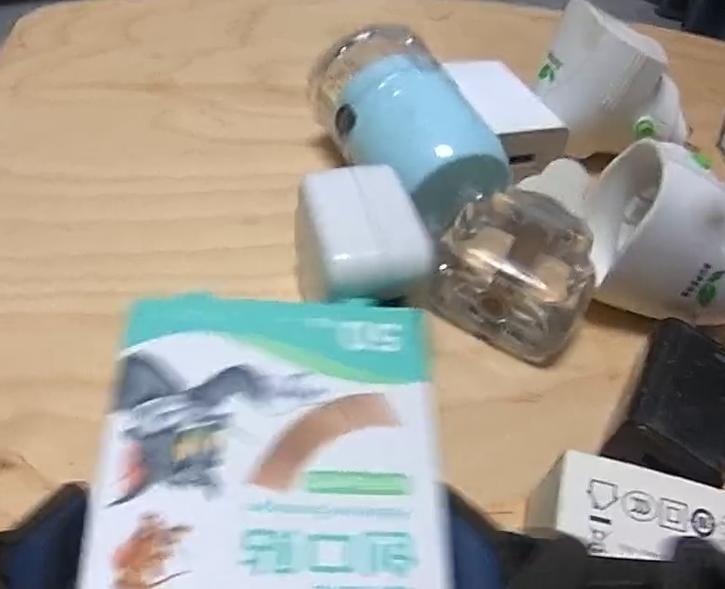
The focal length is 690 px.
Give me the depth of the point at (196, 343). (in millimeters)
149
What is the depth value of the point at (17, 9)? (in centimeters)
111.7
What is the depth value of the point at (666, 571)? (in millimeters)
87
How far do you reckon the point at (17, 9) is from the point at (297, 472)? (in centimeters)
130.9
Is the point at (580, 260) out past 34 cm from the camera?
no
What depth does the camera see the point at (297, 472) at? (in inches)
5.2
